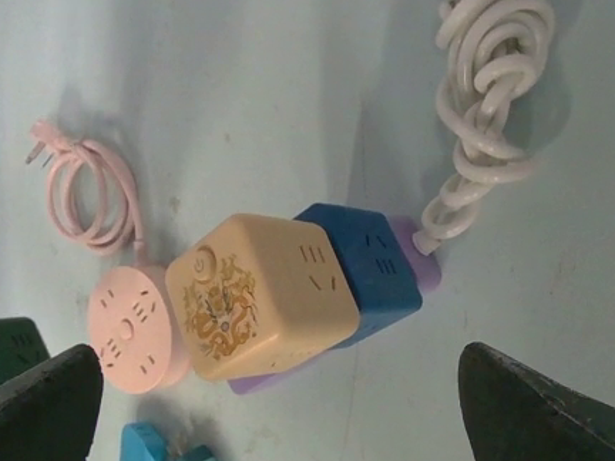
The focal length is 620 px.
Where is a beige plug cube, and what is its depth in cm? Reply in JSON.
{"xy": [255, 283], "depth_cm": 23.8}
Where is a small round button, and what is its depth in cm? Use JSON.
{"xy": [205, 258], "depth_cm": 25.2}
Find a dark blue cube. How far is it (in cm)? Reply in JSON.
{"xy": [360, 234], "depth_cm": 30.6}
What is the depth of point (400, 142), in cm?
36.1
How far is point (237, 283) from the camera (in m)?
0.244
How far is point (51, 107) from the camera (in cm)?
56.4
